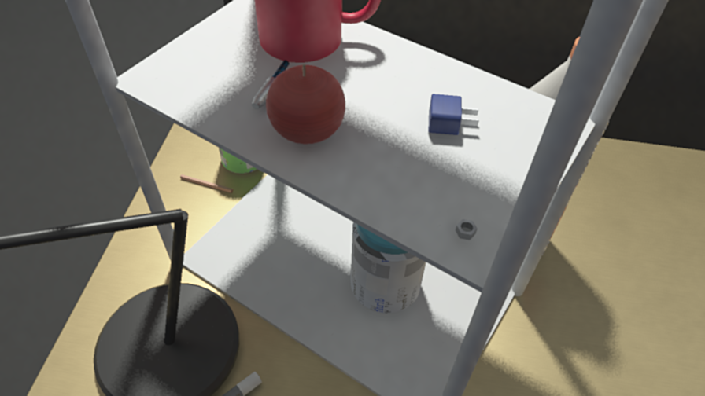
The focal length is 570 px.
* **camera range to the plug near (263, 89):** 19.5 in
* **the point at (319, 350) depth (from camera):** 26.0 in
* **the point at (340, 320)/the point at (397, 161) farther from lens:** the point at (340, 320)
